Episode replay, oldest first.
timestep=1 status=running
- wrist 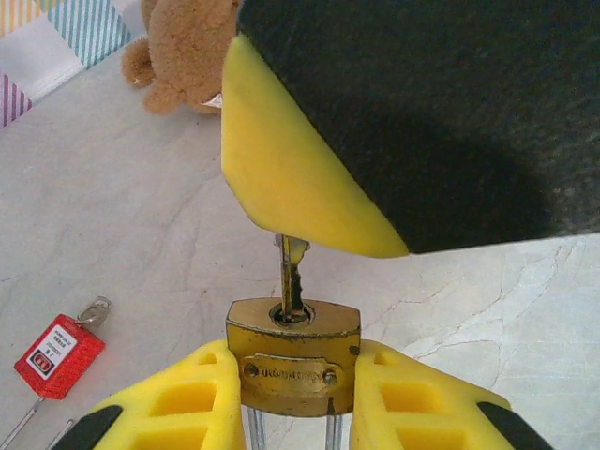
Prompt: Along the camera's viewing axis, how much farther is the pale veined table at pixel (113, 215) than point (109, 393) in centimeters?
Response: 9.7cm.

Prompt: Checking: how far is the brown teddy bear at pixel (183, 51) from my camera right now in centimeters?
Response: 32.7cm.

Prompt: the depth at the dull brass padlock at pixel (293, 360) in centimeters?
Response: 7.8cm.

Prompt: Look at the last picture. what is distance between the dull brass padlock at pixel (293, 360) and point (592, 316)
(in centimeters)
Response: 22.6cm.

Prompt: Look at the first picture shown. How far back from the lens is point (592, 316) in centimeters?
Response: 21.6cm.

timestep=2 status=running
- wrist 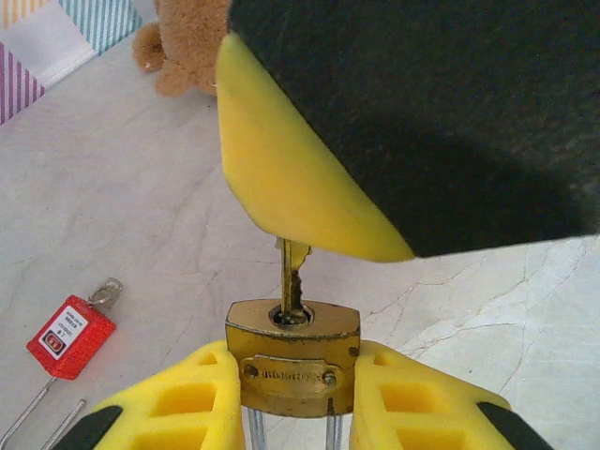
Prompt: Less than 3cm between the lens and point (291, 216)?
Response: No.

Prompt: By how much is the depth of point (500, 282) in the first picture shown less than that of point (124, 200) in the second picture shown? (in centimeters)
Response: 10.7cm.

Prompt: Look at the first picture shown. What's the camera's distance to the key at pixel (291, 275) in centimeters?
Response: 8.3cm.

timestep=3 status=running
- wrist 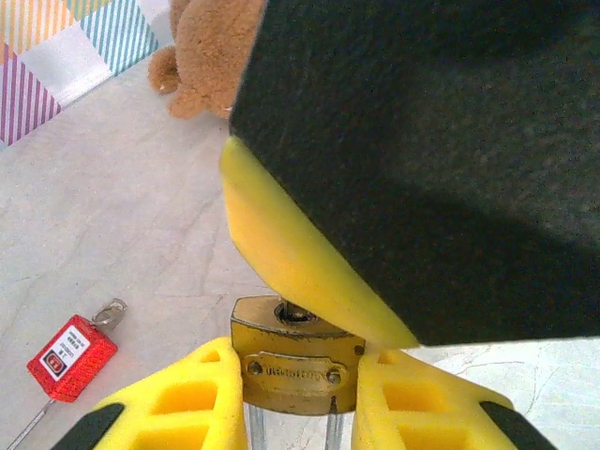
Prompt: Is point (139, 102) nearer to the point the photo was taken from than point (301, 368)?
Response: No.

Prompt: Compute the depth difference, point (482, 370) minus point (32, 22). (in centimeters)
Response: -25.4cm.

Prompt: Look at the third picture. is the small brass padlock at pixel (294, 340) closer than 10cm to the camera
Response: Yes.

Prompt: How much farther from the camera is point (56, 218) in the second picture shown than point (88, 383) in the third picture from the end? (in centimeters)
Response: 9.5cm.

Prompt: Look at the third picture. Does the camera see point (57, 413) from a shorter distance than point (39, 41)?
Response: Yes.

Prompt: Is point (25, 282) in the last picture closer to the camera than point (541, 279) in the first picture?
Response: No.

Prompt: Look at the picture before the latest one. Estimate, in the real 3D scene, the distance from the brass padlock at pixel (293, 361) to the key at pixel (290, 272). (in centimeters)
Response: 1.9cm.

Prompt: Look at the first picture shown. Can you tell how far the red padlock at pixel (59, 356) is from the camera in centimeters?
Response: 25.3cm.

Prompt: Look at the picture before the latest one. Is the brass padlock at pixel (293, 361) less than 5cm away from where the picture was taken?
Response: No.

